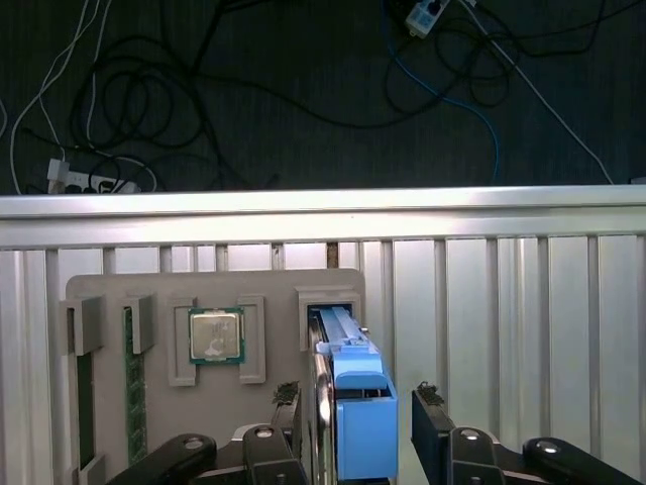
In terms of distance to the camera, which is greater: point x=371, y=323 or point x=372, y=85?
Point x=372, y=85 is deeper.
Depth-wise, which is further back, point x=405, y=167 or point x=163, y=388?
Point x=405, y=167 is further away.
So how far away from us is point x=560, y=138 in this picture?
Looks like 1.146 metres.
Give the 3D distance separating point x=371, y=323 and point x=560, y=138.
Estimated: 1.138 metres.
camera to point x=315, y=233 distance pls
Roughly 0.289 metres from the viewpoint.
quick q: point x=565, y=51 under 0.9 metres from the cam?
no
